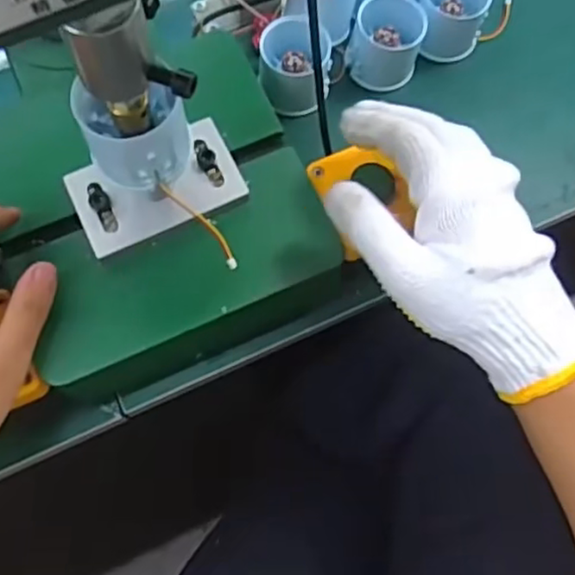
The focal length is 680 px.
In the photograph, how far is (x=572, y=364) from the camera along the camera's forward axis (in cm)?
33.6

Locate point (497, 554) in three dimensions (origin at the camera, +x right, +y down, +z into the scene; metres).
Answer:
(0.128, 0.162, 0.419)

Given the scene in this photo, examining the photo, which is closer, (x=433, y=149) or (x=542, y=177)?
(x=433, y=149)

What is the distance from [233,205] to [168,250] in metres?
0.049

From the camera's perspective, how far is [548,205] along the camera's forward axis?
1.636ft

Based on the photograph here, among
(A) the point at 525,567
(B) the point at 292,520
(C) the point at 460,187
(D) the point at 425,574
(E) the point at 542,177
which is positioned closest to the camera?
(C) the point at 460,187

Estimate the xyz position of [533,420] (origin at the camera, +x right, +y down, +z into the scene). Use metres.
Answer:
(0.128, 0.069, 0.354)

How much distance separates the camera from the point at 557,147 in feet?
1.709

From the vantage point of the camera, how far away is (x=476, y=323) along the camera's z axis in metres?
0.342

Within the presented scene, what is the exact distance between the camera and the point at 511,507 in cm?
41.1

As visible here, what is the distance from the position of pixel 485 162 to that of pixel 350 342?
0.184 metres

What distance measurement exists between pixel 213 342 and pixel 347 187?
0.157 m

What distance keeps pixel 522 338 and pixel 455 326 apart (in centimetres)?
3.3

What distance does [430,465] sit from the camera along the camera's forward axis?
1.453 feet

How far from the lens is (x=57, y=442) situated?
43.9 cm

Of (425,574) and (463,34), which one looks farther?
(463,34)

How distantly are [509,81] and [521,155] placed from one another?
0.230 ft

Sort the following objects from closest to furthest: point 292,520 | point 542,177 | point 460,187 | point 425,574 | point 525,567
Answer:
1. point 460,187
2. point 525,567
3. point 425,574
4. point 542,177
5. point 292,520

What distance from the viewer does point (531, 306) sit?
1.115 feet

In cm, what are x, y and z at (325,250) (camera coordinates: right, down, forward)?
(2.3, -2.2, 41.0)

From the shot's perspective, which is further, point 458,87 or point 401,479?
point 458,87

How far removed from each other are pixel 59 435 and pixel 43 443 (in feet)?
0.034

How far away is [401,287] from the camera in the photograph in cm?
34.5
